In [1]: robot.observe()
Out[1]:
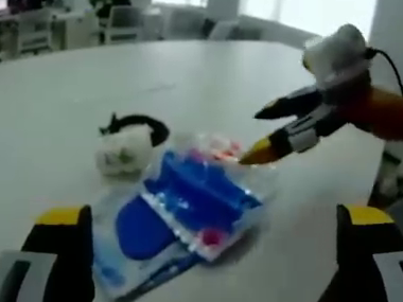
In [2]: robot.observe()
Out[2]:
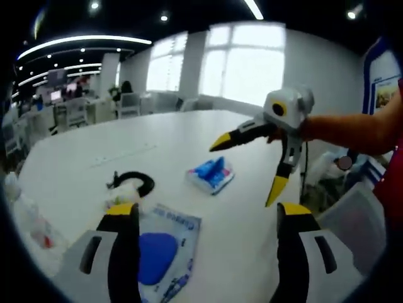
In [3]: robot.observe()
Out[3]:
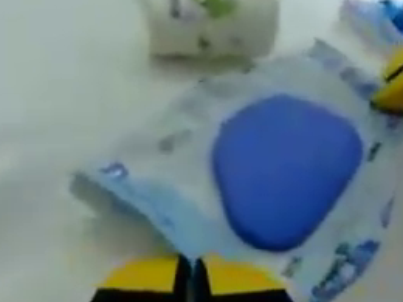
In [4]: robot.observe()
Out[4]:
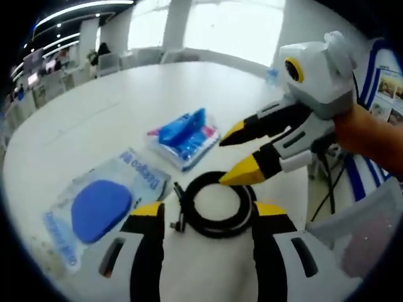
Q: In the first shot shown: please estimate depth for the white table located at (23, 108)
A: Around 16.4 inches.
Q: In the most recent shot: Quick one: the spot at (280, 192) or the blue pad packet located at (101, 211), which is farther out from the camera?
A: The spot at (280, 192).
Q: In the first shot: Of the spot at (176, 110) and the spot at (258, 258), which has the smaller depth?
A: The spot at (258, 258).
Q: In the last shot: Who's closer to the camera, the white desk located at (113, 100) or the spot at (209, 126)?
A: The spot at (209, 126).
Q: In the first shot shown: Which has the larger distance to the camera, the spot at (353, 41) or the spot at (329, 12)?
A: The spot at (329, 12).
